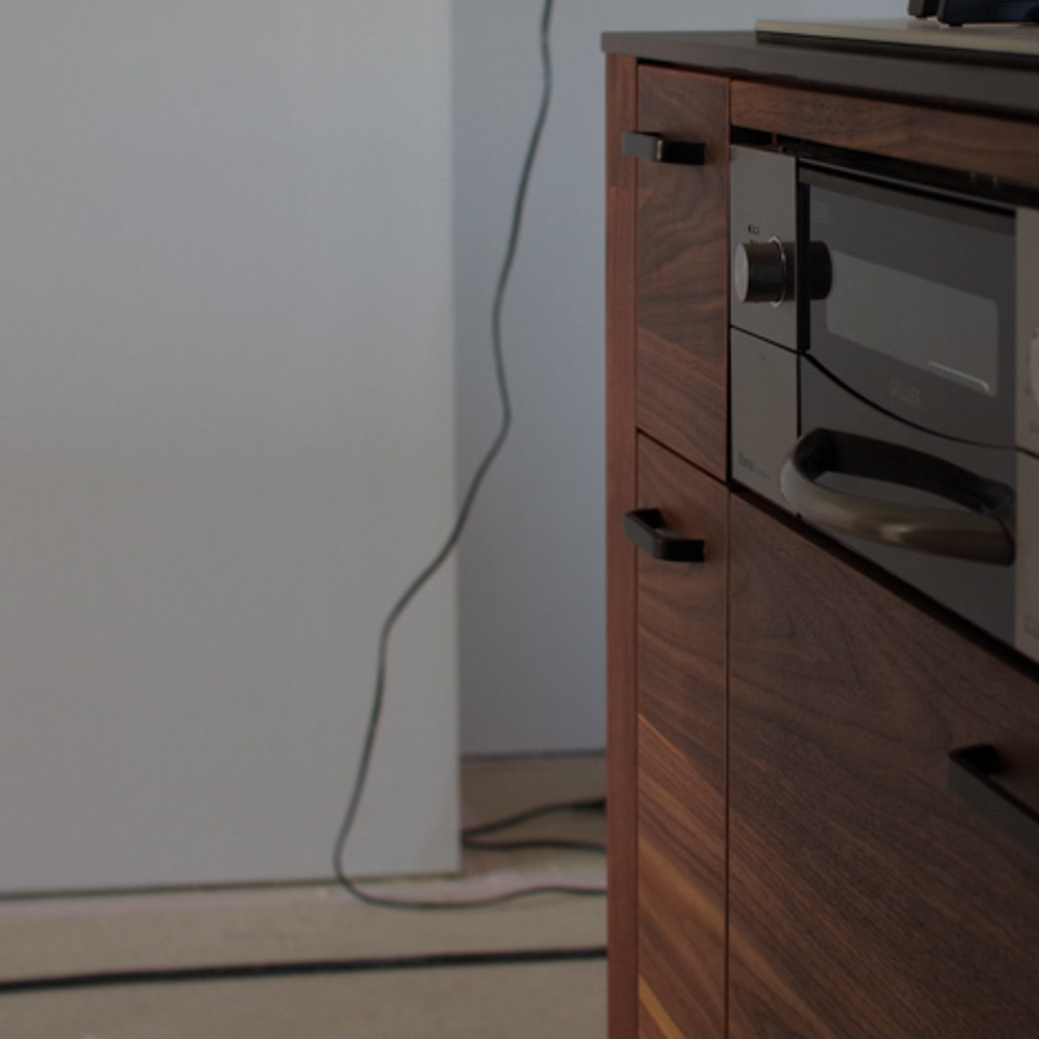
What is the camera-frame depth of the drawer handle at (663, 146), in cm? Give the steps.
Edge pixels: (621, 143), (705, 154)
Physical size parallel to the image plane ≈ 4.8 cm
Size in pixels = √((705 − 621)² + (154 − 143)²) = 85 px
Focal length ≈ 2810 px
Depth = focal length × physical size / size in pixels = 2810 × 4.8 / 85 = 158.7 cm
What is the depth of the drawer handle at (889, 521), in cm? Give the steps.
Edge pixels: (779, 476), (1011, 529)
Physical size parallel to the image plane ≈ 10.6 cm
Size in pixels = √((1011 − 779)² + (529 − 476)²) = 238 px
Depth = focal length × physical size / size in pixels = 2810 × 10.6 / 238 = 125.2 cm
